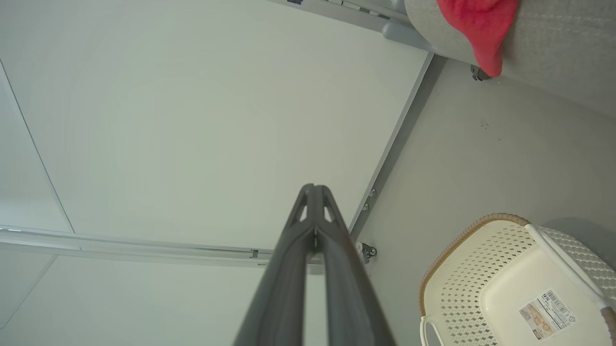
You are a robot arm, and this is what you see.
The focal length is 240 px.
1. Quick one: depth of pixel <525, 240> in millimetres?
401 mm
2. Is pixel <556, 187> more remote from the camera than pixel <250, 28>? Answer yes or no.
no
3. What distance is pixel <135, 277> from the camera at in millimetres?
879 mm
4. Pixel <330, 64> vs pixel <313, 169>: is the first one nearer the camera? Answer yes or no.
yes
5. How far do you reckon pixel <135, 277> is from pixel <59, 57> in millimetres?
770 mm
